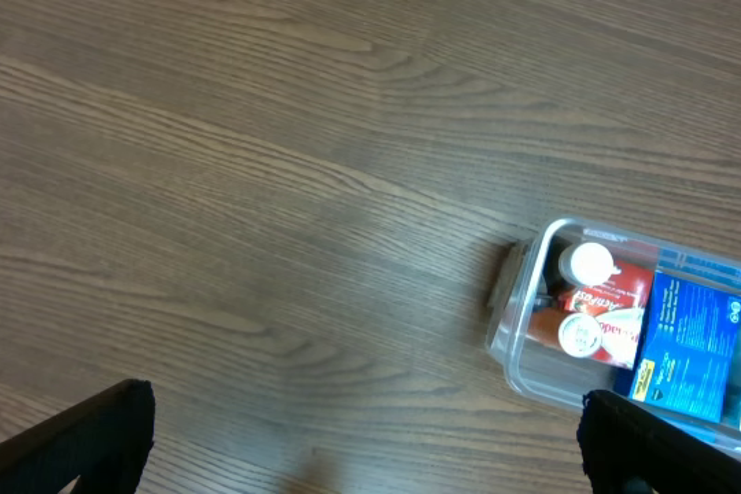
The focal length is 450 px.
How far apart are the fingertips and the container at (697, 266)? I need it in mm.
Roughly 350 millimeters.

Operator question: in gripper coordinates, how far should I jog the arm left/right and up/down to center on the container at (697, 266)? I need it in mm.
253 millimeters right and 88 millimeters down.

